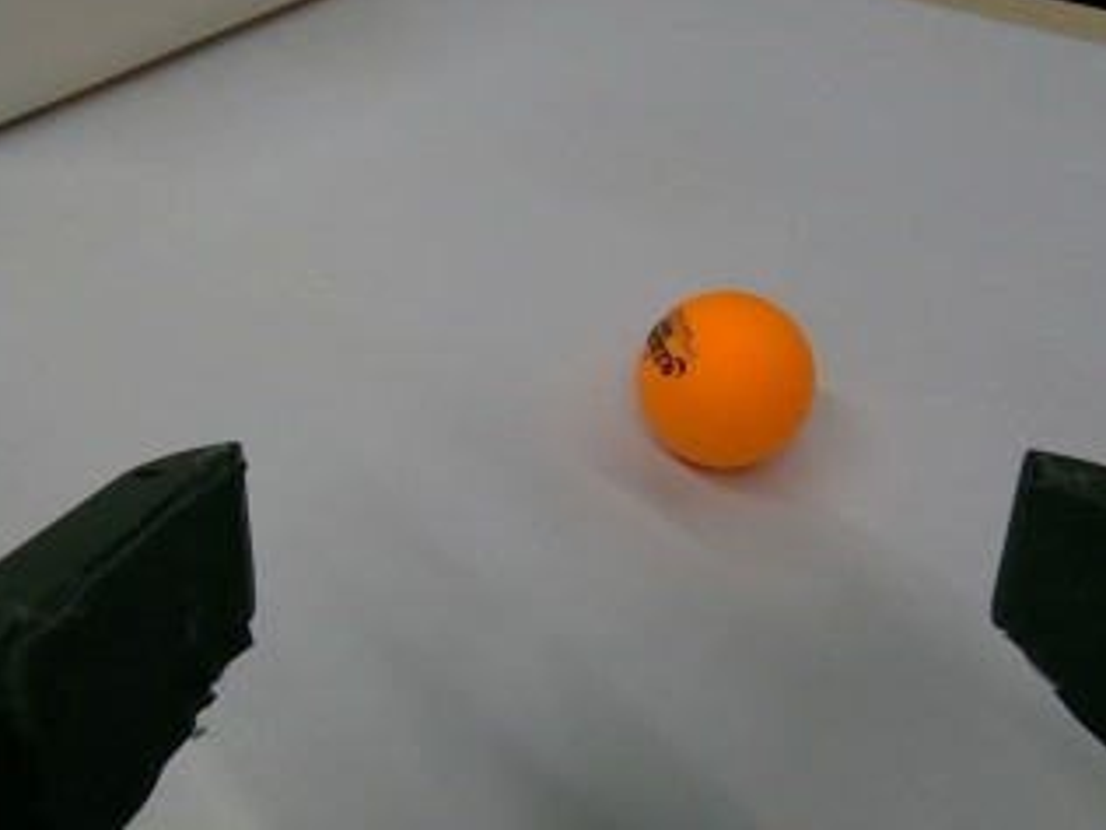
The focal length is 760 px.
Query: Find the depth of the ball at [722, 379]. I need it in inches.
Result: 6.2
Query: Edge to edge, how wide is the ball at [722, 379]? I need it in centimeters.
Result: 3.8
